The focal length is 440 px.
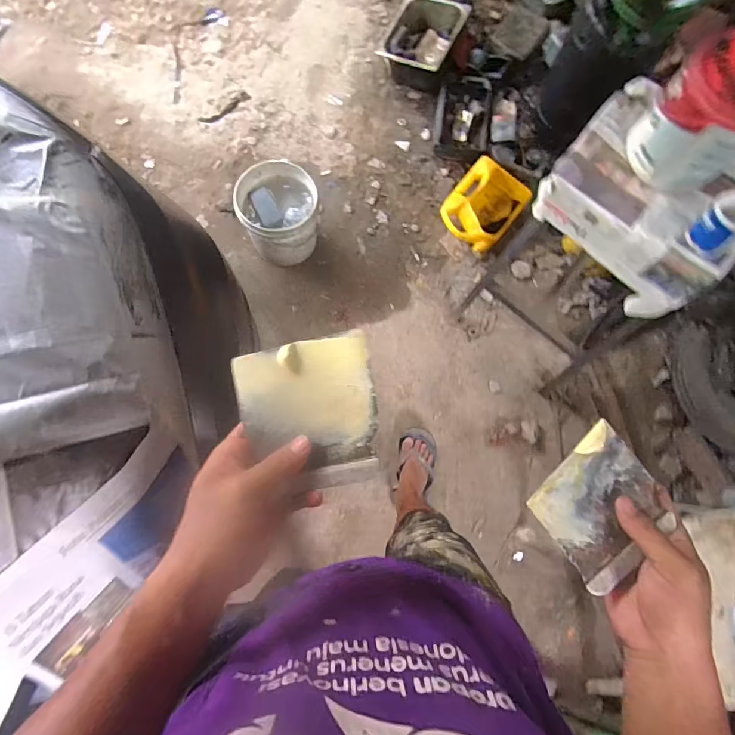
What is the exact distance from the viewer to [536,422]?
1.45m

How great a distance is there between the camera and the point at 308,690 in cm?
26.2

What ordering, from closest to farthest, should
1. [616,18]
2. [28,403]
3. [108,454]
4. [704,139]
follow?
[28,403]
[108,454]
[704,139]
[616,18]

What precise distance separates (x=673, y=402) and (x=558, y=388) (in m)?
0.43

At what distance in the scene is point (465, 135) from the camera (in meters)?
1.63

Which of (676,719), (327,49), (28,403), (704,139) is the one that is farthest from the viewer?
(327,49)

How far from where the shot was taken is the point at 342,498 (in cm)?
134.2

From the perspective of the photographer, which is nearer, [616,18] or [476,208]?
[616,18]

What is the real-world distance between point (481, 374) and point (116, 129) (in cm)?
161.6

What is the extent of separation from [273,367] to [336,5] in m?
2.02

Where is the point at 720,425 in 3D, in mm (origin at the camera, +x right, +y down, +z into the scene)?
(1133, 185, 1402)

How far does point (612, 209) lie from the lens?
32.09 inches

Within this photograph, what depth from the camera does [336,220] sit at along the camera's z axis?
1619 millimetres

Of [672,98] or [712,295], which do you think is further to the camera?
[712,295]

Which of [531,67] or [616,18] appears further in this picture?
[531,67]

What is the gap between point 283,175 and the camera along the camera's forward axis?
1413 millimetres

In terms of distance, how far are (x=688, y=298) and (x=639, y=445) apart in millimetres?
804

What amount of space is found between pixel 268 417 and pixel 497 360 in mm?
1264

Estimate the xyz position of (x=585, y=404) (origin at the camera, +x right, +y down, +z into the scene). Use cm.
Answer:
(70.8, 12.1, 141.8)

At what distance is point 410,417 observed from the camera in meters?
1.45

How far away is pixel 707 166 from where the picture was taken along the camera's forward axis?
771mm

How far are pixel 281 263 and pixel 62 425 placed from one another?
3.377ft

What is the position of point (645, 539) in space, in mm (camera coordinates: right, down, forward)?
(228, 141, 358)
